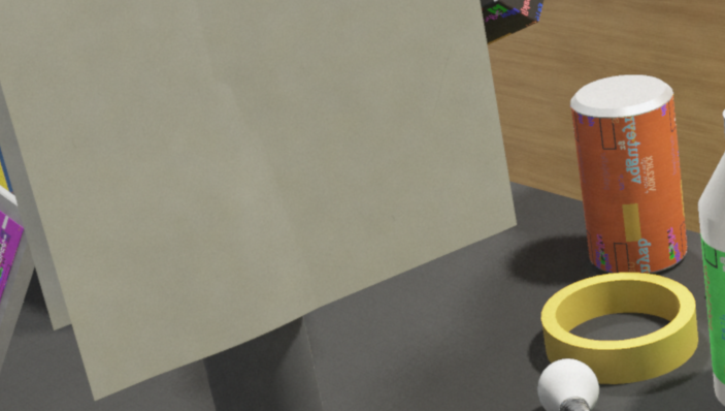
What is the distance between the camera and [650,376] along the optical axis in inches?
33.42

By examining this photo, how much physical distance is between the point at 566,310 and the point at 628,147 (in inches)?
4.39

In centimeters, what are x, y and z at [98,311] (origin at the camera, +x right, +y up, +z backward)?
(-8.4, -3.4, -46.1)

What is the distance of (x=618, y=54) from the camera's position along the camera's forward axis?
128.6cm

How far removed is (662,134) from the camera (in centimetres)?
92.4

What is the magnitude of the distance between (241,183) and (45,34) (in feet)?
0.27

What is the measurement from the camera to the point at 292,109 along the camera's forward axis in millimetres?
474

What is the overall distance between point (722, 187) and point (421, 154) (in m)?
0.31

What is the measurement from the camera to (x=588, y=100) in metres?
0.94

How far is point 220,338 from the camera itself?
0.48 metres

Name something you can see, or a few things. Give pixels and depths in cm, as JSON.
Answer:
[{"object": "can", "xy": [629, 175], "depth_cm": 92.9}, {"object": "bulb", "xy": [569, 396], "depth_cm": 80.1}]

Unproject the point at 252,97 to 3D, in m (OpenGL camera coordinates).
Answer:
(-0.036, 0.035, -0.466)

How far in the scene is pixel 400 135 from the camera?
1.632 feet

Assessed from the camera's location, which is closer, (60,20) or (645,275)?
(60,20)

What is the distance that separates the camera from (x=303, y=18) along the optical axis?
0.47 metres

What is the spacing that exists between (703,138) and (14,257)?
68.8cm
